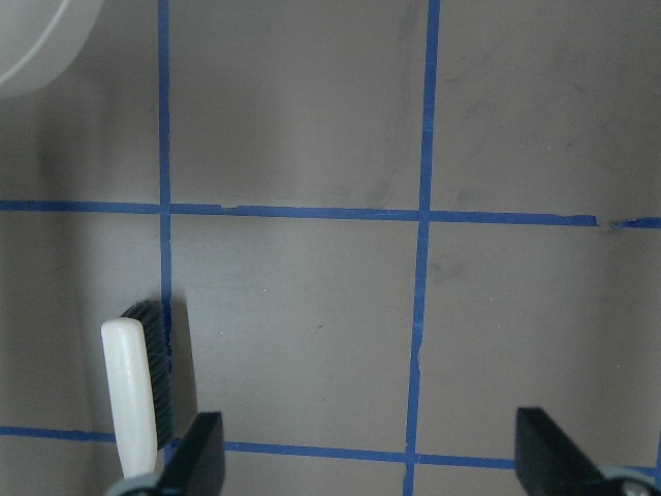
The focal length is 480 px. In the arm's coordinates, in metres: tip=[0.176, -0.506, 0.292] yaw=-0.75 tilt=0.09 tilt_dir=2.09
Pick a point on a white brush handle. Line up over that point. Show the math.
White brush handle: pixel (125, 350)
Where the gripper would land: (372, 288)
Offset right in the image ≈ -0.215 m
Offset up in the image ≈ -0.046 m
Image right, in the arm's axes = (cos(yaw), sin(yaw)) = (cos(-0.75), sin(-0.75)) = (0.732, -0.682)
Image up, in the arm's axes = (-sin(yaw), cos(yaw)) = (0.682, 0.732)
Move = offset right × image right + offset up × image up = -0.215 × (0.732, -0.682) + (-0.046) × (0.682, 0.732) = (-0.189, 0.113) m
Target = tip + move = (0.176, -0.506) + (-0.189, 0.113) = (-0.013, -0.393) m
Distance to move = √((-0.189)² + 0.113²) = 0.220 m
Already lined up (within 0.02 m)? 0.220 ≥ 0.02, so no
